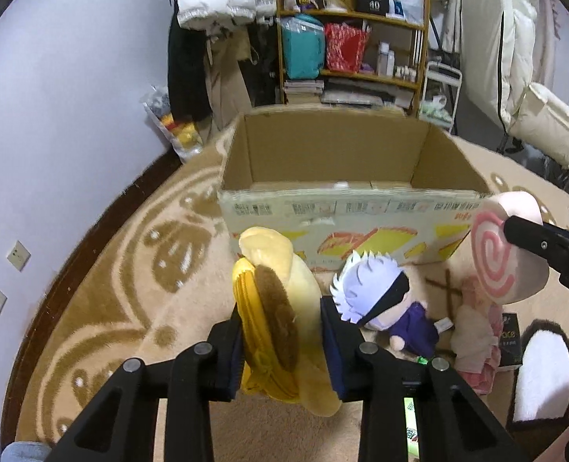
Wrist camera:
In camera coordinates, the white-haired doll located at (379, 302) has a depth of 17.4 cm.
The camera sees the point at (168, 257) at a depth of 26.9 cm.
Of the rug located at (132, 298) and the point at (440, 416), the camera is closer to the point at (440, 416).
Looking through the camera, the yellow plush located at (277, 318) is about 9.0 cm away.
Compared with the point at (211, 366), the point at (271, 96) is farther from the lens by 106.2 cm.
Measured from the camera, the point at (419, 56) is 82.2 cm away.
